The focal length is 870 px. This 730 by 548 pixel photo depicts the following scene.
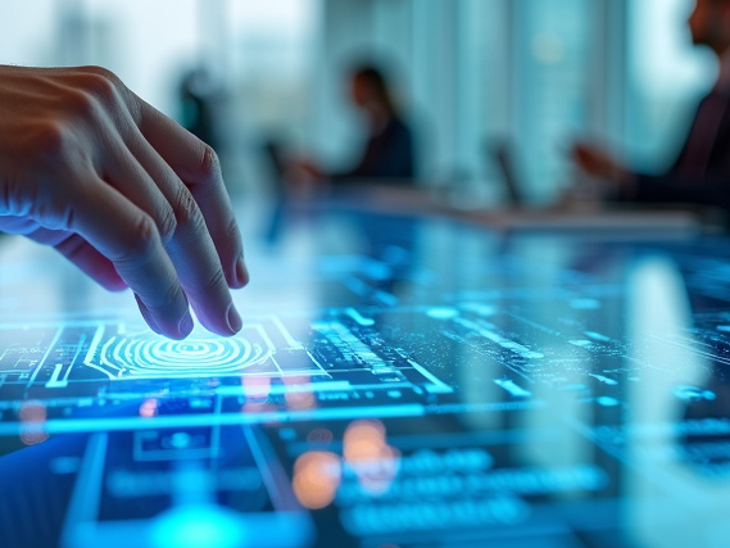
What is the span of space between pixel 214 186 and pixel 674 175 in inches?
106

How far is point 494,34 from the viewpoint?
23.4 ft

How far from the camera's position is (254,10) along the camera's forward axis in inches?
388

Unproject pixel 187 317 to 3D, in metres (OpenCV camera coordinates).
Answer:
(-0.12, 0.03, 0.60)

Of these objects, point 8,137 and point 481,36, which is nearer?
point 8,137

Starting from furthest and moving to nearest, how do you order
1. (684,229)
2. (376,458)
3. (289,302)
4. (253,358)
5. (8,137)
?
1. (684,229)
2. (289,302)
3. (253,358)
4. (8,137)
5. (376,458)

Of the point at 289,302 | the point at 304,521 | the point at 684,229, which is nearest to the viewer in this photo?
the point at 304,521

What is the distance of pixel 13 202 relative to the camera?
19.1 inches

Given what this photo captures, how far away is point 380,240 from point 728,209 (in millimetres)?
1397

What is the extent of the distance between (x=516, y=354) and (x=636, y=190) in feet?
6.74

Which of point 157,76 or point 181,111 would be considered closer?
point 181,111

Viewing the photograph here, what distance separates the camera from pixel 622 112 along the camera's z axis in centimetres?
546

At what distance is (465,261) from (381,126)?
419cm

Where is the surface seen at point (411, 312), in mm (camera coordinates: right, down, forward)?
(40, 35, 792)

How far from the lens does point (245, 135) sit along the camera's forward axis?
10.3 meters

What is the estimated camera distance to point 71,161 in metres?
0.49

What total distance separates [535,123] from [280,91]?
444 cm

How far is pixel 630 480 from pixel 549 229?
4.69 ft

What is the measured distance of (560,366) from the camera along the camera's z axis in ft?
1.91

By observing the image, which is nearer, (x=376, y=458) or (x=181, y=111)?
(x=376, y=458)

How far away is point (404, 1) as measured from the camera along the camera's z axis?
9.32 m

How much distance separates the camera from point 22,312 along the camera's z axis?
0.78m

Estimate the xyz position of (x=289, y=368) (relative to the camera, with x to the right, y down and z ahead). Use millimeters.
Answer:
(-49, 62, 563)
